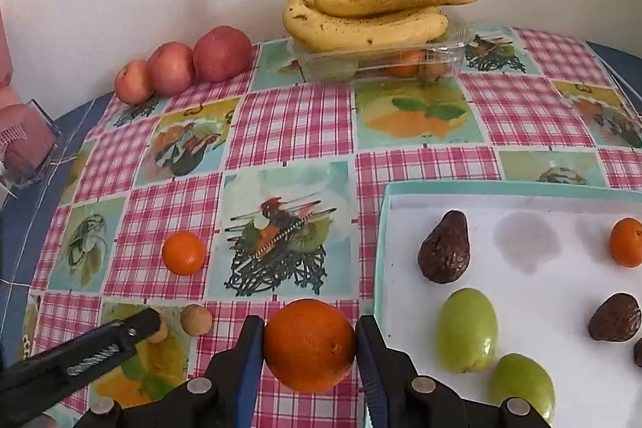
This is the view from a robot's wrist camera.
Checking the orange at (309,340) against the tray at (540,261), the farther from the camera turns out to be the tray.
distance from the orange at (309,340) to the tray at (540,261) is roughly 7 in
